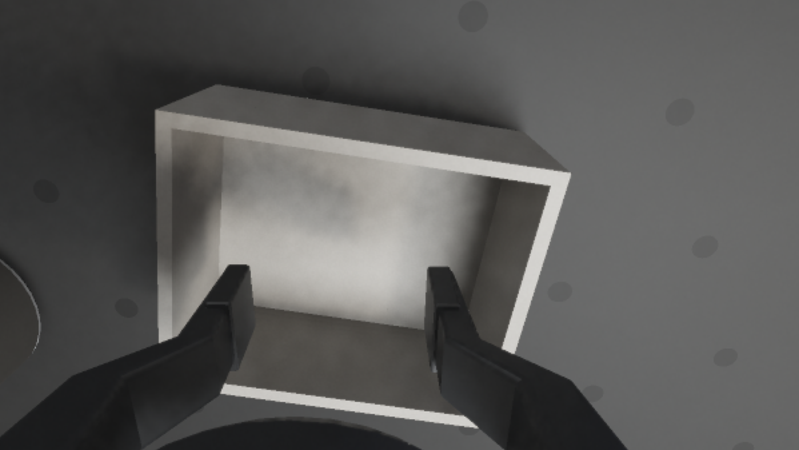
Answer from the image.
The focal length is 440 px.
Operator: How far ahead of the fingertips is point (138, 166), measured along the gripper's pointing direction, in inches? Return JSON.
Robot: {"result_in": 1.7}
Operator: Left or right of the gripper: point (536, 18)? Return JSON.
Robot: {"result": "right"}
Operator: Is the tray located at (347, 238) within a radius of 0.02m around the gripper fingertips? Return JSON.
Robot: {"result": false}
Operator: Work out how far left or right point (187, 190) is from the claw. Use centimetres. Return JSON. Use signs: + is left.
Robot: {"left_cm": 4.3}
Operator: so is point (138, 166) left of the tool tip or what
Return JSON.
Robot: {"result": true}
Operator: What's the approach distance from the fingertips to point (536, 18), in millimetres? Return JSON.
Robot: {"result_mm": 39}
